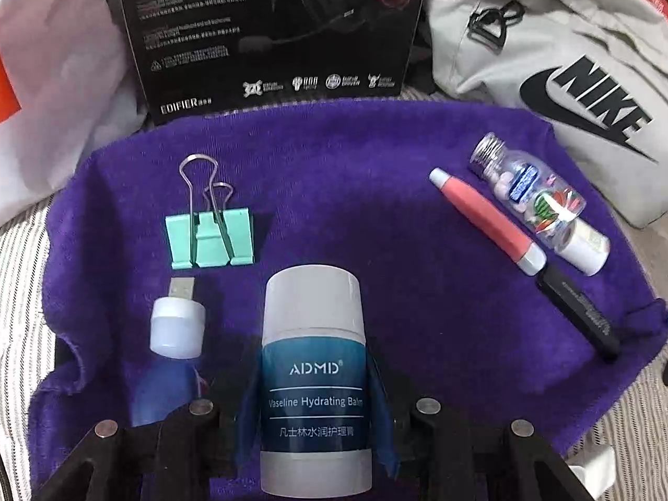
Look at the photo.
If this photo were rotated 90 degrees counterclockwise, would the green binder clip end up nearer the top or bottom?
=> bottom
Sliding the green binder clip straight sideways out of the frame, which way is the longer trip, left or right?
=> right
